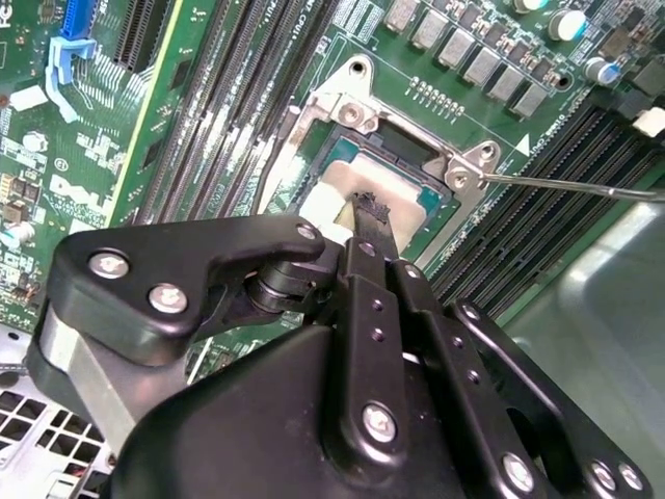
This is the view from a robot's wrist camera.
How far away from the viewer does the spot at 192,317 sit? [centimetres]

Approximately 7.1 cm.

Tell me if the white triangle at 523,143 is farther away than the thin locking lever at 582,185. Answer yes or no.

Yes.

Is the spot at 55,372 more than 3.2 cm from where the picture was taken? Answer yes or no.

Yes.

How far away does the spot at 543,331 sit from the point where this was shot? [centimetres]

Around 17.6 cm.

